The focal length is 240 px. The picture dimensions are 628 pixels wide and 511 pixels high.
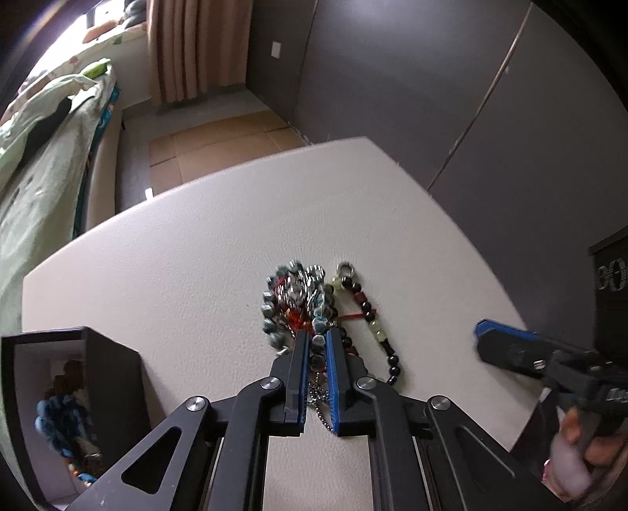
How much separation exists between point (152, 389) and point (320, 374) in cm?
10.4

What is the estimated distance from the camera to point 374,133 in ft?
2.10

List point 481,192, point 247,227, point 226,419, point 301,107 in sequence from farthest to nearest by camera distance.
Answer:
point 301,107 → point 481,192 → point 247,227 → point 226,419

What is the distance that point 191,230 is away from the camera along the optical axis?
6.43 inches

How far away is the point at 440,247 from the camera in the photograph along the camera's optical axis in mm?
197

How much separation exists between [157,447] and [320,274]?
0.12m

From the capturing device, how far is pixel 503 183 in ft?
1.26

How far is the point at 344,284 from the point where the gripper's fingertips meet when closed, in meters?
0.05

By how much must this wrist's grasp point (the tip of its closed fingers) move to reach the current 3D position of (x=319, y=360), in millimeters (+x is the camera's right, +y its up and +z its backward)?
(2, -8, 16)

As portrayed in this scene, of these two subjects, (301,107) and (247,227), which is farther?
(301,107)

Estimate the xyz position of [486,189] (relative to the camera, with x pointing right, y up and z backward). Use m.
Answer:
(0.389, 0.192, -0.430)

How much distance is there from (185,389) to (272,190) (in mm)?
164

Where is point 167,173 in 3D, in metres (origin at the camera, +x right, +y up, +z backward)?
(-0.580, 0.386, -0.754)

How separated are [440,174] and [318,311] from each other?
1.885ft

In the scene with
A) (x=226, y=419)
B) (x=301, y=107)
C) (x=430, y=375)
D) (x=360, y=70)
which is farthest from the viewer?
(x=301, y=107)

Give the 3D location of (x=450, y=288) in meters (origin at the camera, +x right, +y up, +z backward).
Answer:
(0.111, -0.013, -0.179)

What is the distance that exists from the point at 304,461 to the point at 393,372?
0.256 feet

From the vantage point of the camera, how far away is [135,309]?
0.421ft

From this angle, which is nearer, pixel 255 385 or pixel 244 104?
pixel 255 385

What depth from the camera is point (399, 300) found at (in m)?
0.17

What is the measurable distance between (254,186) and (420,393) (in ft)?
0.67

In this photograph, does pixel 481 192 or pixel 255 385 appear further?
pixel 481 192

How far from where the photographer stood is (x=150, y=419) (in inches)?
3.92

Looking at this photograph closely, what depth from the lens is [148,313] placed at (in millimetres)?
130

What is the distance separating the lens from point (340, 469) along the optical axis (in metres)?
0.11

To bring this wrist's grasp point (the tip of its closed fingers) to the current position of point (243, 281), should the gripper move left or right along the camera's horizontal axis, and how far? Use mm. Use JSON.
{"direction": "left", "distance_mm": 48}

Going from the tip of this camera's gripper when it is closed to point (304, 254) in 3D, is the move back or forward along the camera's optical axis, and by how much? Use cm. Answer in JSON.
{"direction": "forward", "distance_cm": 4.1}
